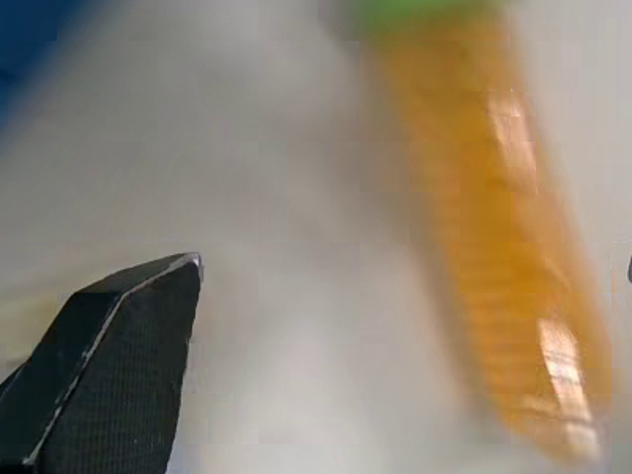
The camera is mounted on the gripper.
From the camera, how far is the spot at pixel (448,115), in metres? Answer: 0.145 metres
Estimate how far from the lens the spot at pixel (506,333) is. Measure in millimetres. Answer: 145 millimetres
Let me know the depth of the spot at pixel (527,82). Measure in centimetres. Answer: 14.6 centimetres
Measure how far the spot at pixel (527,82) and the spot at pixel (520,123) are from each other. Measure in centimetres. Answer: 1.0 centimetres
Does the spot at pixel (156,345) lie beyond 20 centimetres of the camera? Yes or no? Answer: no
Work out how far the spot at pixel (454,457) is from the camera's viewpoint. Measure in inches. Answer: 6.3 inches
